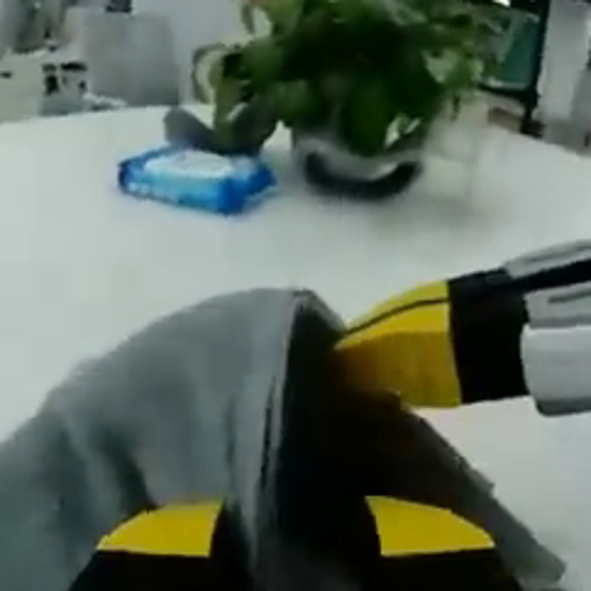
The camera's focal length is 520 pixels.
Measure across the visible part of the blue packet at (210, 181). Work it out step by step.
Physical size ~ 18.4 cm
Edges: (118, 169), (270, 190)
Size in the image = sqrt((270 - 118)**2 + (190 - 169)**2) = 153 px
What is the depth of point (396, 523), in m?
0.098
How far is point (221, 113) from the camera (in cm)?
63.3
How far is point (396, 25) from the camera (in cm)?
52.8
